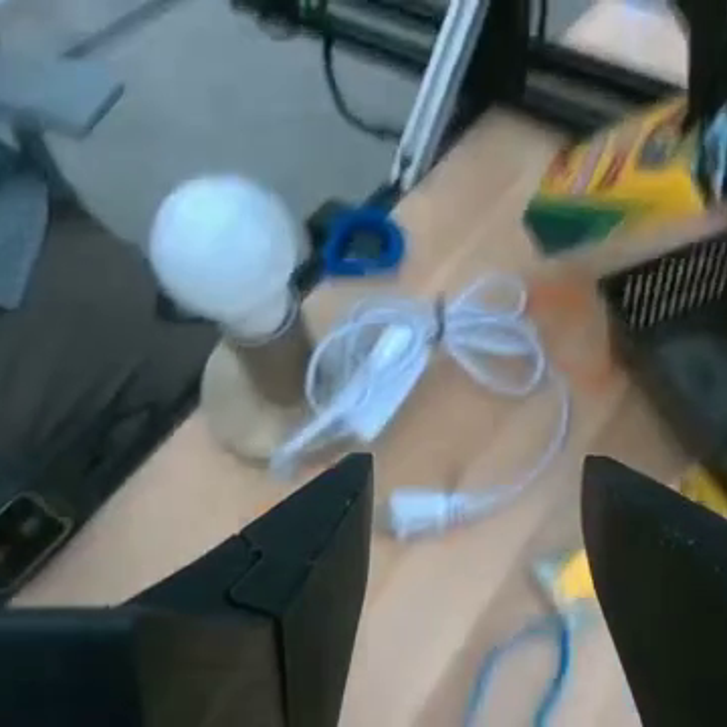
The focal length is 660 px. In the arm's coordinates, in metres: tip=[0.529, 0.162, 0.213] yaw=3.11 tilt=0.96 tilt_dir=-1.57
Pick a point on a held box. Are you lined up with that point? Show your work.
Held box: pixel (635, 172)
Going straight down, the gripper lands at: (476, 685)
Offset right in the image ~ 0.086 m
Offset up in the image ~ 0.215 m
Image right, in the arm's axes = (cos(yaw), sin(yaw)) = (cos(3.11), sin(3.11)) = (-1.000, 0.032)
Image up, in the arm's axes = (-sin(yaw), cos(yaw)) = (-0.032, -1.000)
Move = offset right * image right + offset up * image up = 0.086 * (-1.000, 0.032) + 0.215 * (-0.032, -1.000) = (-0.093, -0.212) m
Target = tip + move = (0.529, 0.162) + (-0.093, -0.212) = (0.436, -0.050) m
Length of the move = sqrt((-0.093)**2 + (-0.212)**2) = 0.232 m
Lined up (within 0.02 m)? 0.232 >= 0.02, so no
